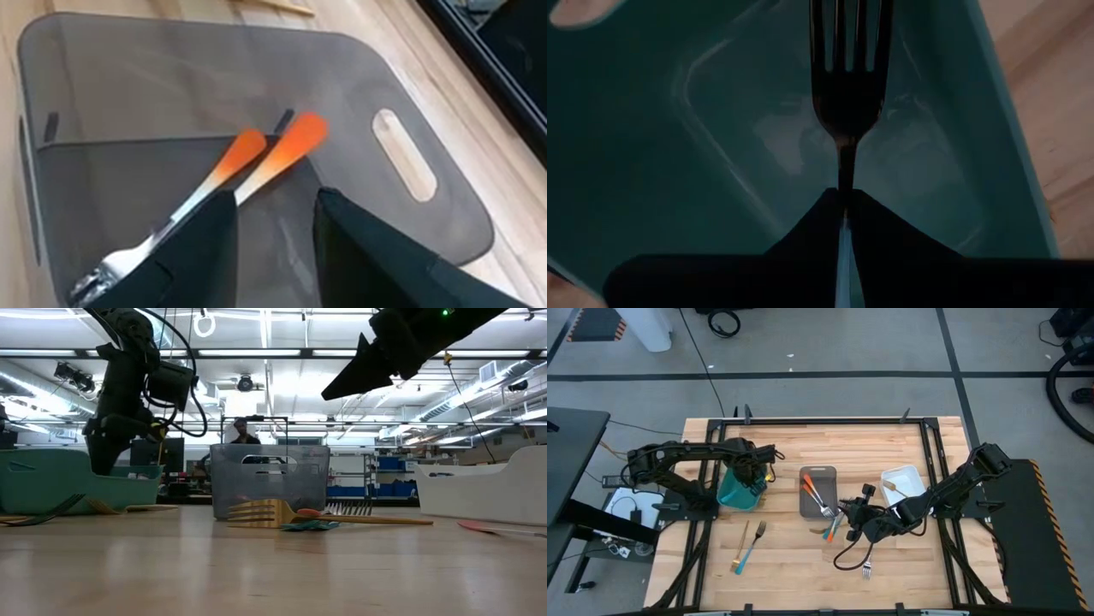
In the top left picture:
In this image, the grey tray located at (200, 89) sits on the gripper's left.
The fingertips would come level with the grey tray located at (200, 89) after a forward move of 206 mm.
